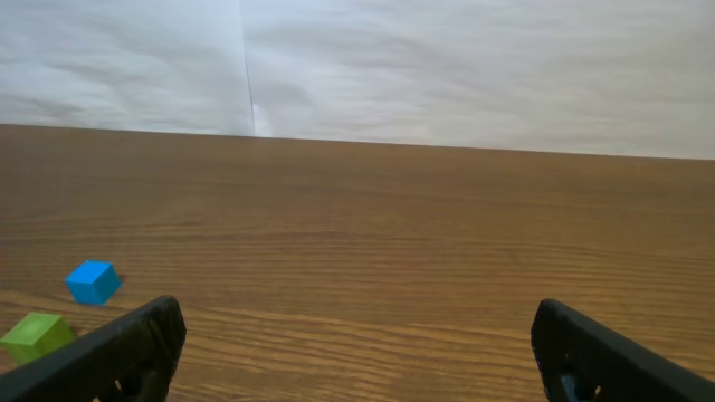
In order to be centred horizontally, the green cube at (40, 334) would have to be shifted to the right.
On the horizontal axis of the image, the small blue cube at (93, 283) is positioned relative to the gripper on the left.
